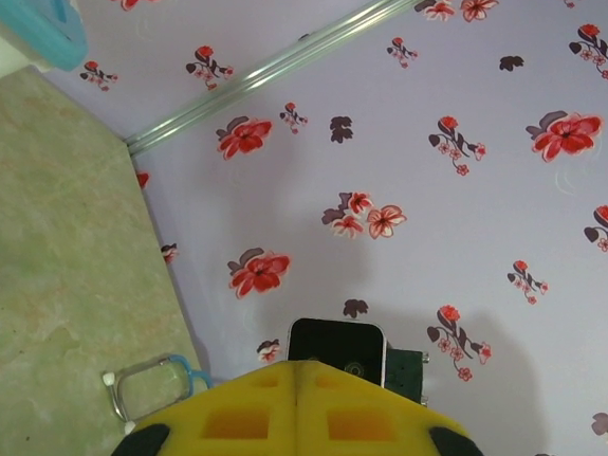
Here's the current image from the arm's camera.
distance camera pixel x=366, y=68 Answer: About 0.817 m.
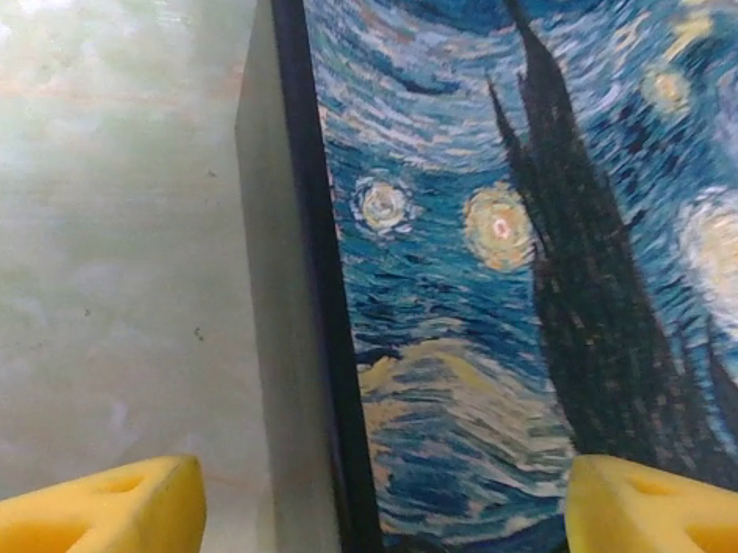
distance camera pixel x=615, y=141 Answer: About 0.118 m.
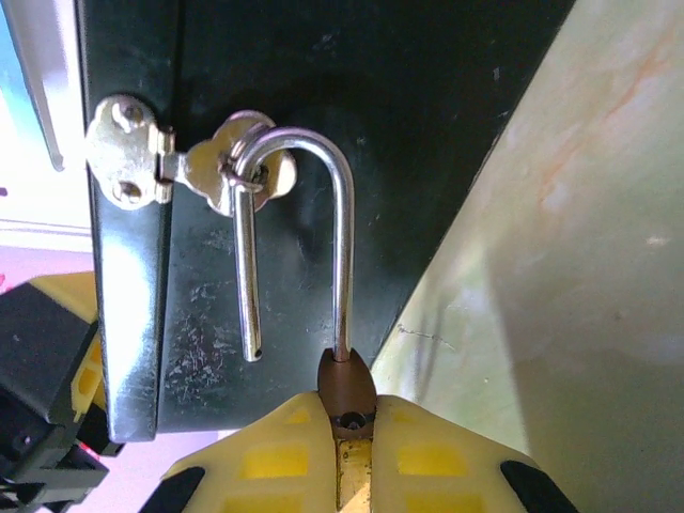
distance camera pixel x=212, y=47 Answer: About 0.070 m.
